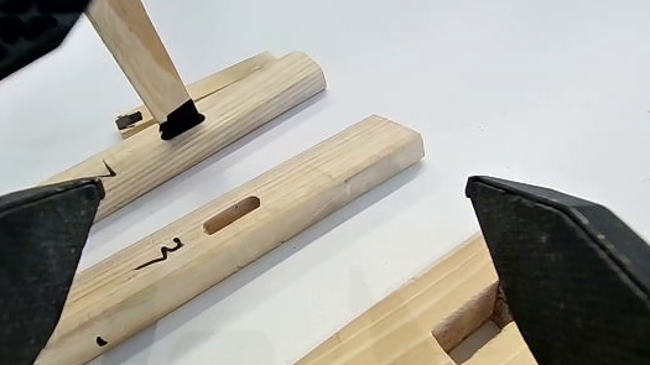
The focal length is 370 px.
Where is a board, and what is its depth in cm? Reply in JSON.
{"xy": [144, 281], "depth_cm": 17.5}
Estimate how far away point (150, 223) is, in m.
0.229
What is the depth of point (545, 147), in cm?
21.5
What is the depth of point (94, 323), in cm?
16.6
